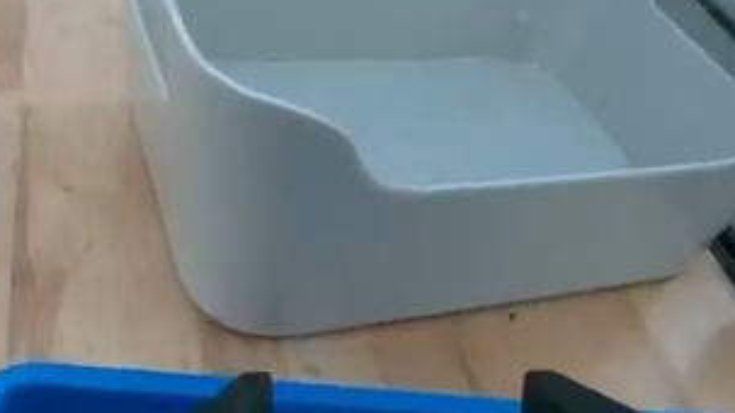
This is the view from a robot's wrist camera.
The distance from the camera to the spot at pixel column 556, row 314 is 24.7 cm.
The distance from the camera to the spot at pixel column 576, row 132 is 32.2 cm.
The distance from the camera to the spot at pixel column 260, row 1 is 28.4 cm.
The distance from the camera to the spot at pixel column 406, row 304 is 21.7 cm.
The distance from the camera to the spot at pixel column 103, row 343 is 19.8 cm.
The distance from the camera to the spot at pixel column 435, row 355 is 22.2 cm.
